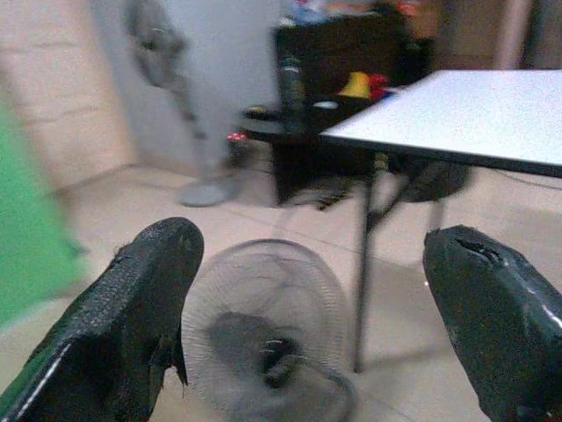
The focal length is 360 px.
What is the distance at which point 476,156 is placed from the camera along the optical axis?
19.83 inches

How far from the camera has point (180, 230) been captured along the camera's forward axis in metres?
0.087

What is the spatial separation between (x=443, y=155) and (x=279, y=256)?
352 mm

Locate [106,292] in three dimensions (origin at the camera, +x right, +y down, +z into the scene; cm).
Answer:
(-3.2, 1.5, 6.4)

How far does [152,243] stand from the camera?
0.078 m

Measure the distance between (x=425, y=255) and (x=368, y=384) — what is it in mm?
903

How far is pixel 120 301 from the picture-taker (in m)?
0.062

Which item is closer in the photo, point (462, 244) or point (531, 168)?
point (462, 244)

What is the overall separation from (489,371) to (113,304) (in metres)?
0.074

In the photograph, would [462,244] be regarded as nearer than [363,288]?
Yes

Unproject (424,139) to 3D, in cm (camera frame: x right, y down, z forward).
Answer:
(22.8, -11.4, 57.8)

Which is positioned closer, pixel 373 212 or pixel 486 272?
pixel 486 272

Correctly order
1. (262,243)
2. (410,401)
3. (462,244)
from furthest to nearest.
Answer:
1. (410,401)
2. (262,243)
3. (462,244)

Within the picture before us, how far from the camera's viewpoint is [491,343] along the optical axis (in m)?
0.073

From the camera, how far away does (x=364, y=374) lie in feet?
2.989

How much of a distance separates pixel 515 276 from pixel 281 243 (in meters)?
0.642

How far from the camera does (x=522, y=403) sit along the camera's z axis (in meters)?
0.064

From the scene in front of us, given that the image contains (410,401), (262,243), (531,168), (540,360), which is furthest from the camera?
(410,401)

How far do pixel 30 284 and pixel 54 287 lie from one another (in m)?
0.022

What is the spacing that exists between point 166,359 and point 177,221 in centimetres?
3.2

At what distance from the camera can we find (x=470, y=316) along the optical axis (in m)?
0.078

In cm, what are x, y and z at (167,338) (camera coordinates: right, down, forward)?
(-2.5, 2.7, 7.7)

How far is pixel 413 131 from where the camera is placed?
61.7 centimetres
